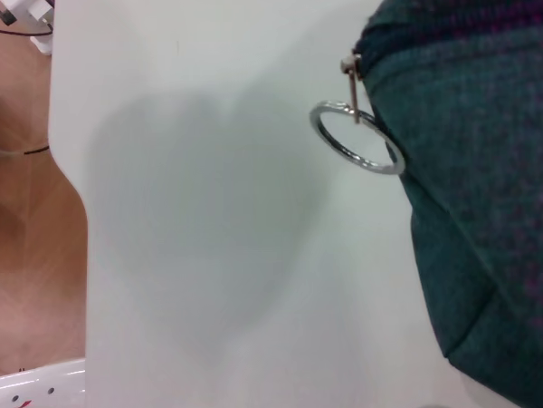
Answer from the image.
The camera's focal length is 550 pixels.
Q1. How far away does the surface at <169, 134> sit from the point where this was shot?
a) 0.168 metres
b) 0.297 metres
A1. b

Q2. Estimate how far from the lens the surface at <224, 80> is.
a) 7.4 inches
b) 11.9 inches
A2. b

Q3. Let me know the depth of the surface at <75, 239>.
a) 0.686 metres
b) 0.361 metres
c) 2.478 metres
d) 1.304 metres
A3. d

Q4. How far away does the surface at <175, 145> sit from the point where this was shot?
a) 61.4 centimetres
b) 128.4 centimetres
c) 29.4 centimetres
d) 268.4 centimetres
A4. c

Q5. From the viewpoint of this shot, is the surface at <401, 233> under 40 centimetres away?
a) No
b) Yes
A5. b

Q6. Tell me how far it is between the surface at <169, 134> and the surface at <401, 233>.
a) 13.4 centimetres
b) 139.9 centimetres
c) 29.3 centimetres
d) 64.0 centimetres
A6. a

